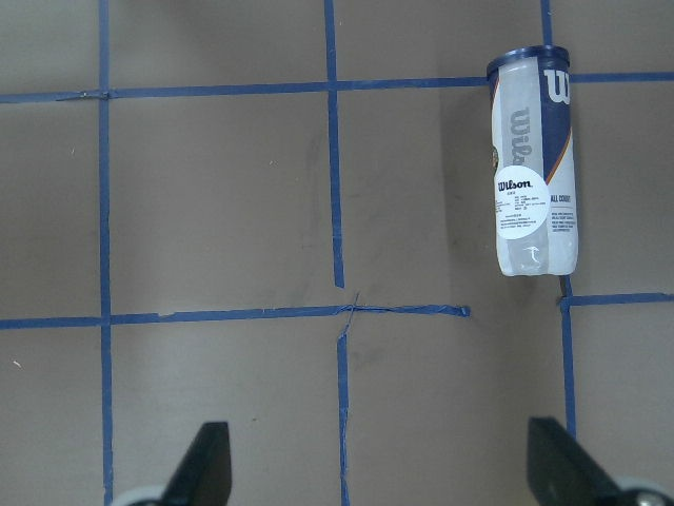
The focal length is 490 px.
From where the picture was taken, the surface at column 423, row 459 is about 50.5 cm away.
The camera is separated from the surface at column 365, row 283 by 51.1 cm.
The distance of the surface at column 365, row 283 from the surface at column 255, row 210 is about 13.8 cm.
